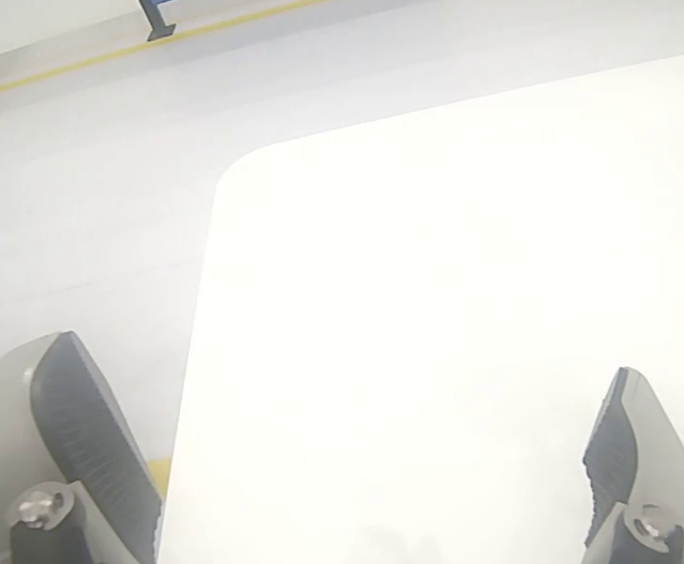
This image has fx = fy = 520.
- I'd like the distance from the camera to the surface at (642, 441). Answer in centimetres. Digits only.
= 9
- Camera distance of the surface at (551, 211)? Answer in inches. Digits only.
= 14
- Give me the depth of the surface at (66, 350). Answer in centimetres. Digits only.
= 10
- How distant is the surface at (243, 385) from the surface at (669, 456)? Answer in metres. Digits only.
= 0.25
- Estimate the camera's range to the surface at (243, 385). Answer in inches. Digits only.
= 12
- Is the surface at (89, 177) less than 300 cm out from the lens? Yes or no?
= Yes
